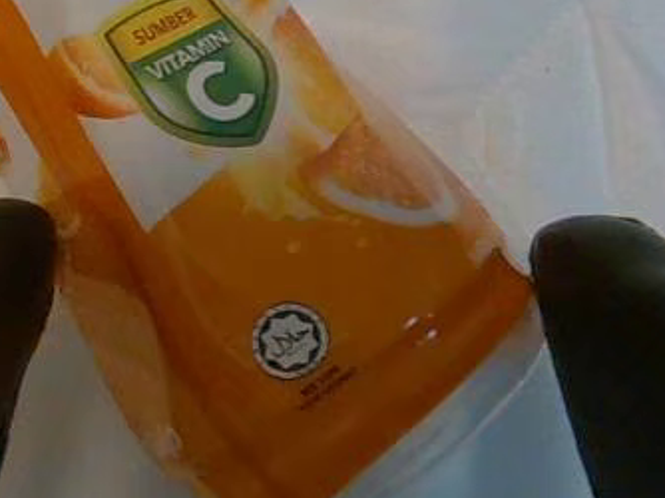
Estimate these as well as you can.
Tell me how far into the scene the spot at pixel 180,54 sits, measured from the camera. 10.1 cm.
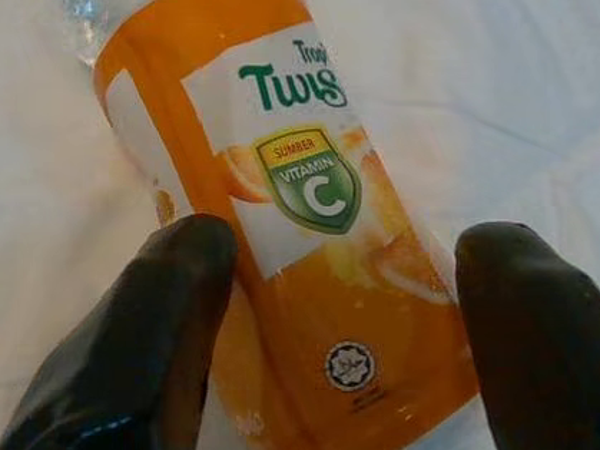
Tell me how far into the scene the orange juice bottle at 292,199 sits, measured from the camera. 11.6 cm.
